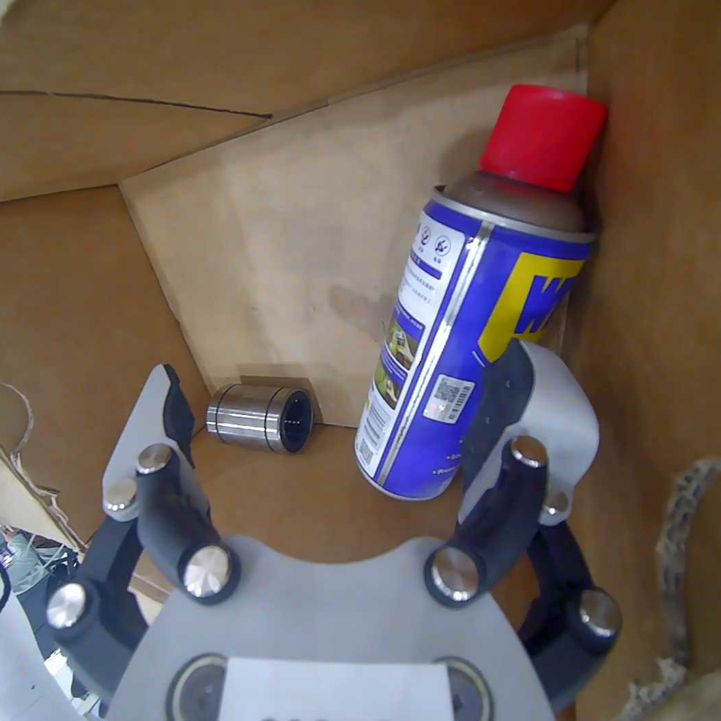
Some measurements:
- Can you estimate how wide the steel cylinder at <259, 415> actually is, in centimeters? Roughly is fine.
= 5
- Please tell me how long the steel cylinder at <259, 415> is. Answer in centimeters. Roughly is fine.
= 9
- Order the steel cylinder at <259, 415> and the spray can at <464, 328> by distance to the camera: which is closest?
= spray can
